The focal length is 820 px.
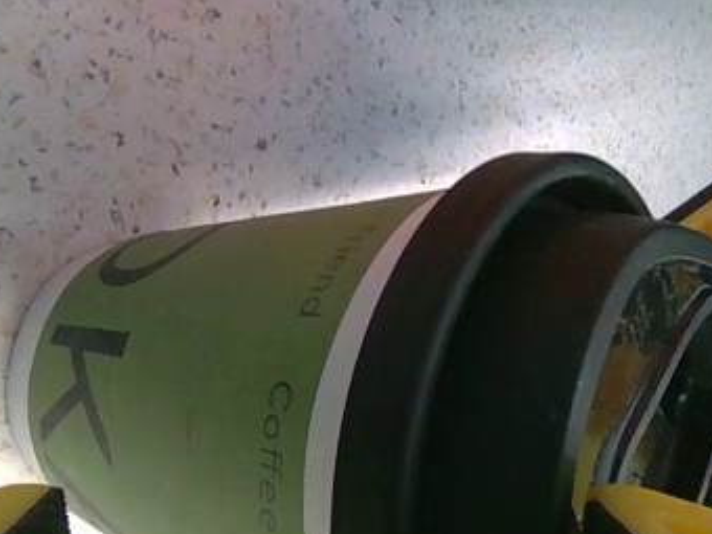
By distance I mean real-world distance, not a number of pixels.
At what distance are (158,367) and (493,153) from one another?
0.719 feet

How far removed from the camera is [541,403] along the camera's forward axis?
85 mm

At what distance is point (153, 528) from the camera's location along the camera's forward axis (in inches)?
4.87

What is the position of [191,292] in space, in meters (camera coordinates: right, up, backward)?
(-0.026, -0.004, -0.126)

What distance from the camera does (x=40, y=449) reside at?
156mm

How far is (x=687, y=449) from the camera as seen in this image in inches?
4.97

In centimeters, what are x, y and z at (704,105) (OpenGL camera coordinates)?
(21.6, 10.1, -51.5)

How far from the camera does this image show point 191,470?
11.2 centimetres

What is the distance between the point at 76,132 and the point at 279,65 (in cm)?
6.9

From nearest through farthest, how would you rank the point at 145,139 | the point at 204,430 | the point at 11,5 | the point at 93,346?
the point at 204,430
the point at 93,346
the point at 11,5
the point at 145,139

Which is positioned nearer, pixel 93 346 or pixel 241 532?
pixel 241 532

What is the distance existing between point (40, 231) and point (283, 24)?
0.095m

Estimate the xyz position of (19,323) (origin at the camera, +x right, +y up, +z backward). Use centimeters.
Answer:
(-7.1, -1.2, -16.7)

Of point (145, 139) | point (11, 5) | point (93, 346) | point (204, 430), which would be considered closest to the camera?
point (204, 430)

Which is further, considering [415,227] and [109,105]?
[109,105]

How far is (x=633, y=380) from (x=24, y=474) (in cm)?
12.5

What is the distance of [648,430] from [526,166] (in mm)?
42

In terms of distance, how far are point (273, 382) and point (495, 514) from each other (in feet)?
0.106

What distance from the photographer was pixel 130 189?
0.188m

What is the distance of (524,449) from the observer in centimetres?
8.4

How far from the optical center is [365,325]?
95 mm

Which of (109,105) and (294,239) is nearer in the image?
(294,239)

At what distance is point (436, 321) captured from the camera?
89 mm
